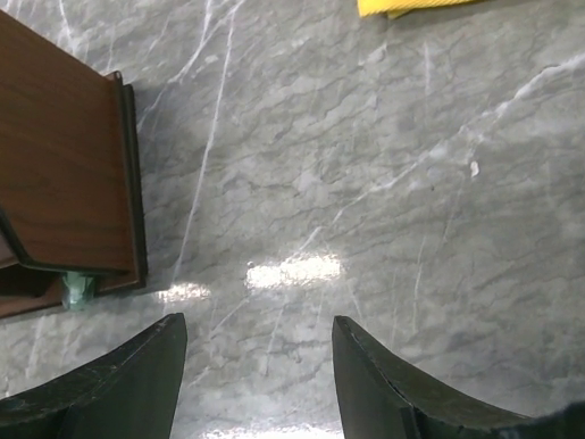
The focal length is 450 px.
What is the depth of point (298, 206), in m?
0.254
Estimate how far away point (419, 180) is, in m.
0.230
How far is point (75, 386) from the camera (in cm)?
8.6
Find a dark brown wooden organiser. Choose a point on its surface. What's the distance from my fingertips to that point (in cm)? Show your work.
Where the fingertips would meet: at (256, 326), depth ~ 14.9 cm
Dark brown wooden organiser: at (40, 130), depth ~ 23.0 cm
Ahead = object depth - fingertip depth = 23.0 - 14.9 = 8.1 cm
Right of the fingertips ~ -11.5 cm
Down from the fingertips ~ -9.1 cm
Straight-line distance = sqrt(ahead**2 + right**2 + down**2) = sqrt(8.1**2 + (-11.5)**2 + (-9.1)**2) = 16.8 cm
